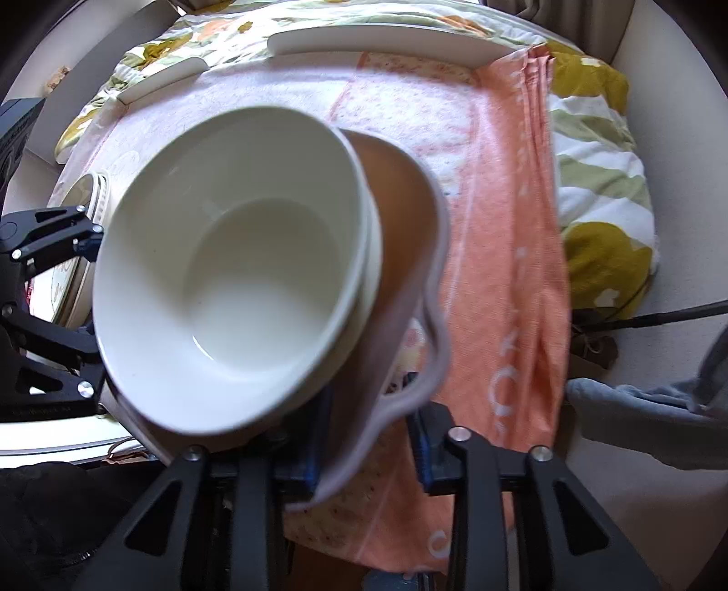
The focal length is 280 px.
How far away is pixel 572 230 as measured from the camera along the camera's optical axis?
31.8 cm

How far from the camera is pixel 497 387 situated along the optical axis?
126 mm

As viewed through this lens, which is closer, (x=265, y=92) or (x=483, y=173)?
(x=483, y=173)

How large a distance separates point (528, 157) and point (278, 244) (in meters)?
0.14

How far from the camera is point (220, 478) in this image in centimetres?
6.3

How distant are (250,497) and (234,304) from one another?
8.5 cm

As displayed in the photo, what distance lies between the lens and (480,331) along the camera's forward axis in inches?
5.30

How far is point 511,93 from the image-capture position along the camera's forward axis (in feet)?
0.45

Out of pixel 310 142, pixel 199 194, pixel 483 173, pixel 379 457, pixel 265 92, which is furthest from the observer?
pixel 265 92

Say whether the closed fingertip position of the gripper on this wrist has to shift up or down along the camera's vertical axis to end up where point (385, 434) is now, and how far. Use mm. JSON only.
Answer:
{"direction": "down", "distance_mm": 26}

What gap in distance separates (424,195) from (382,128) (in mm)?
120

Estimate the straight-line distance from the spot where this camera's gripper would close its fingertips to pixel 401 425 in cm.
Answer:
2.7

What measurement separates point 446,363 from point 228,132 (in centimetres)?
11.7

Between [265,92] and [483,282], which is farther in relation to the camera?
[265,92]

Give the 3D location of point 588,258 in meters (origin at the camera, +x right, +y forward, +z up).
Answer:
(0.335, 0.313, 0.078)

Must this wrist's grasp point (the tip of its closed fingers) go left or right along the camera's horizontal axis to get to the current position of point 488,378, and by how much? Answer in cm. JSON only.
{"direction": "right", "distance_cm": 6.2}

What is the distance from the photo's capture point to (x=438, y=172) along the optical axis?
156mm

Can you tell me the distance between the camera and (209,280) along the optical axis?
118 millimetres

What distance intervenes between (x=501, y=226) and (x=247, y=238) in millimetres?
137

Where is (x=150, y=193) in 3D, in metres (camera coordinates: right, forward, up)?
(-0.095, 0.088, 0.052)

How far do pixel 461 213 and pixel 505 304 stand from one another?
0.190 ft

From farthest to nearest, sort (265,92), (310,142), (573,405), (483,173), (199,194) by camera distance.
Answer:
1. (573,405)
2. (265,92)
3. (483,173)
4. (199,194)
5. (310,142)

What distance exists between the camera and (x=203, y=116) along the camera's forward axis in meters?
0.20

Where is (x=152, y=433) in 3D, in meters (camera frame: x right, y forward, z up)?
(-0.089, 0.083, -0.052)

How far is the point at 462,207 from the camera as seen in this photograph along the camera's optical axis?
0.490 feet

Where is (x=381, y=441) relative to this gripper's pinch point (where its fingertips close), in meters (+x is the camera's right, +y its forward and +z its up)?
(0.007, 0.001, -0.030)

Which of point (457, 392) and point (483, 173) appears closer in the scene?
point (457, 392)
